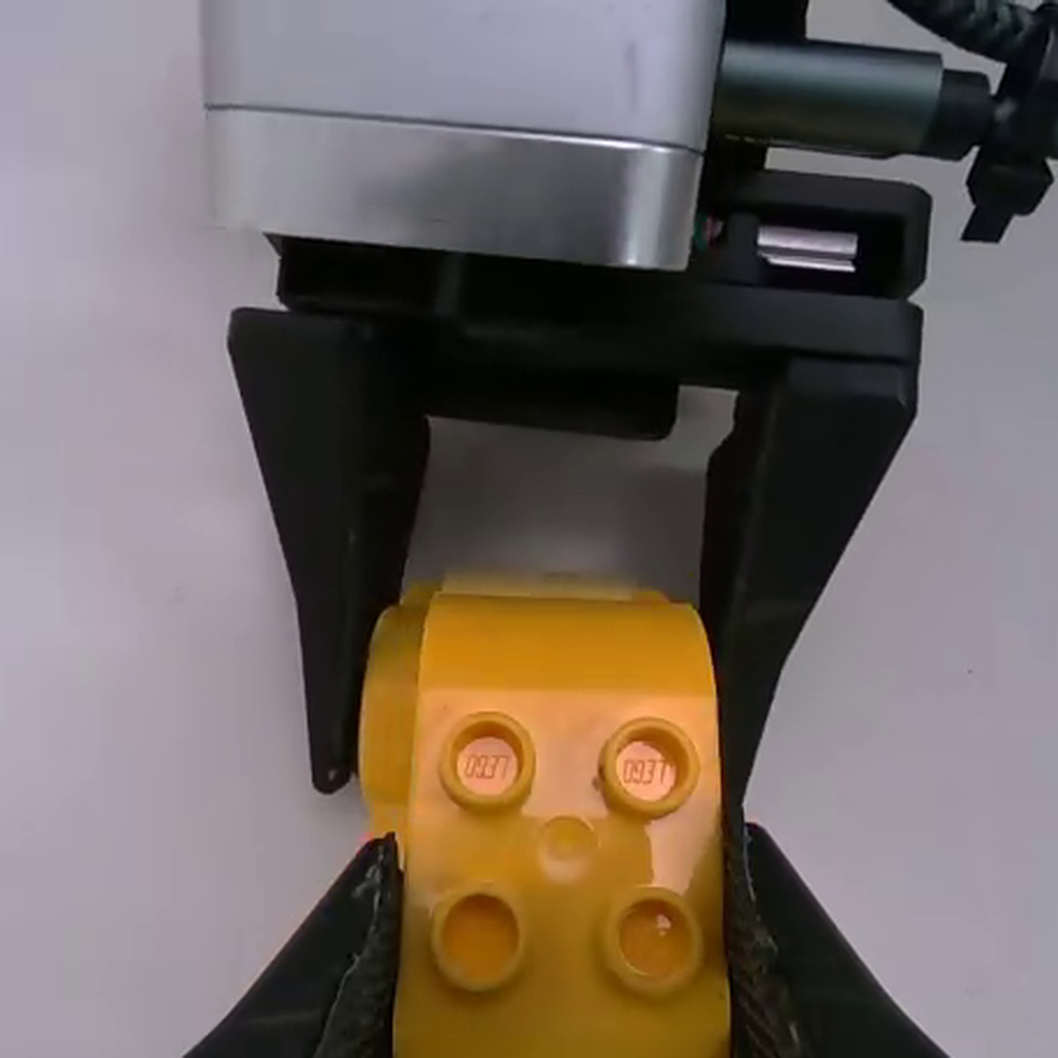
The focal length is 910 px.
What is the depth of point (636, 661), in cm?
10.1
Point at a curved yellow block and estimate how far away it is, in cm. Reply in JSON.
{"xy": [562, 996], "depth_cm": 8.6}
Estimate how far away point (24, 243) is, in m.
0.228
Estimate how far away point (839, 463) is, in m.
0.130
